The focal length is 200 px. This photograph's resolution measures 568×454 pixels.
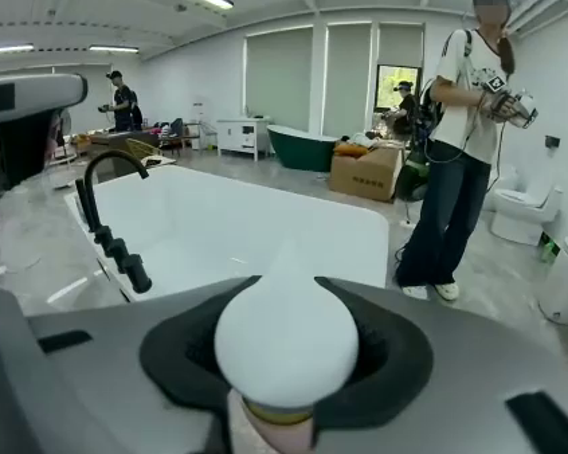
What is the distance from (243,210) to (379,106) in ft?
9.744

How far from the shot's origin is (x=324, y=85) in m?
2.775

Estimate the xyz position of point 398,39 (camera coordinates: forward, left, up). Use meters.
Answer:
(1.955, -1.743, 2.727)

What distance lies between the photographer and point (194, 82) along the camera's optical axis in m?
3.746

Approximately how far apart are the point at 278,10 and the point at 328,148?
255.8cm

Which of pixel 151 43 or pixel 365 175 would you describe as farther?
pixel 151 43

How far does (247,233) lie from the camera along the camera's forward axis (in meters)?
1.065

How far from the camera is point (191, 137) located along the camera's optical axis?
11.950ft

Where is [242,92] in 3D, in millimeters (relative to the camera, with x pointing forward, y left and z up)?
(3397, 861, 2636)

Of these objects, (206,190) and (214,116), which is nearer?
(206,190)

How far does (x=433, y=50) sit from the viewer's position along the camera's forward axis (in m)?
1.772

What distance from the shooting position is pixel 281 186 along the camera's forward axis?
8.372 ft

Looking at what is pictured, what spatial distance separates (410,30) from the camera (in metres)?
1.794

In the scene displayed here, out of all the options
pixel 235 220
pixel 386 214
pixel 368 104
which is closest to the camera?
pixel 235 220

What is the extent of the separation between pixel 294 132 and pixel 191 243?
259.6 cm

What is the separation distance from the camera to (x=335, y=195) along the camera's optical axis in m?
2.301

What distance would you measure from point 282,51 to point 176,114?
3.271 metres
